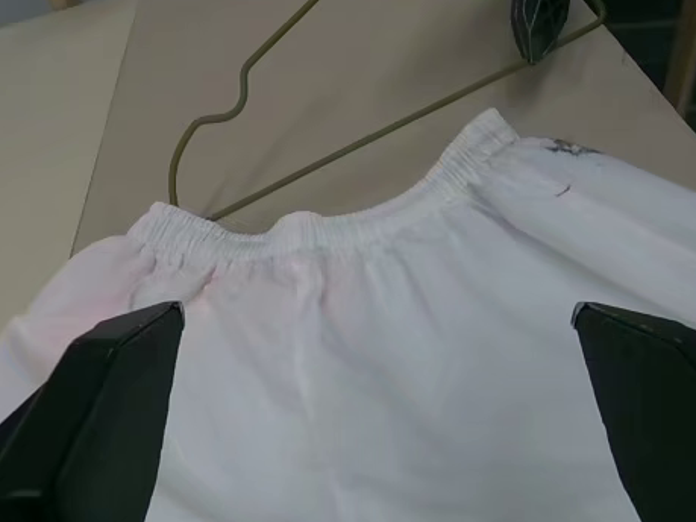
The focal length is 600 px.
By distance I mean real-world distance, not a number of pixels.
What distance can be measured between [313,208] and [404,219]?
6.5 cm

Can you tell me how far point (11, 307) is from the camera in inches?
14.03

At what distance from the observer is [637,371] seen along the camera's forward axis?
8.8 centimetres

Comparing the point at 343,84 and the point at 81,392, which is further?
the point at 343,84

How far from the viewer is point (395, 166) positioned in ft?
1.198

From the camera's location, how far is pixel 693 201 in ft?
0.839

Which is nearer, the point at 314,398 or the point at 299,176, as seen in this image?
the point at 314,398

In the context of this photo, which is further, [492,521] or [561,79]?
[561,79]

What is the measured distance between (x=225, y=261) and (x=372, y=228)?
78 mm

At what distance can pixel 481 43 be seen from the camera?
1.422ft

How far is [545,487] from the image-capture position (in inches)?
8.56

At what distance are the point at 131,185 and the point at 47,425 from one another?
14.75 inches

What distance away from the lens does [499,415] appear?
0.237m

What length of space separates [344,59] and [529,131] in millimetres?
164

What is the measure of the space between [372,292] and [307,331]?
0.037 m

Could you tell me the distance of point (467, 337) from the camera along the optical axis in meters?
0.262

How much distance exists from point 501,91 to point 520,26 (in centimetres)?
5.6

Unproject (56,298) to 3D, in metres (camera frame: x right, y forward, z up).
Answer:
(-0.156, 0.314, -0.020)

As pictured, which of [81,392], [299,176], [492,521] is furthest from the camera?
[299,176]

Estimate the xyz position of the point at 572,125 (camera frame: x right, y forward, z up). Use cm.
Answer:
(12.8, 35.8, 7.8)

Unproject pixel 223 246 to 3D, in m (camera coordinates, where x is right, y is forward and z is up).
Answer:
(-0.066, 0.317, 0.007)

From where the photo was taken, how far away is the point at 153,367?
3.44 inches

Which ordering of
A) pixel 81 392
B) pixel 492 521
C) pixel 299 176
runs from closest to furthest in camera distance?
1. pixel 81 392
2. pixel 492 521
3. pixel 299 176
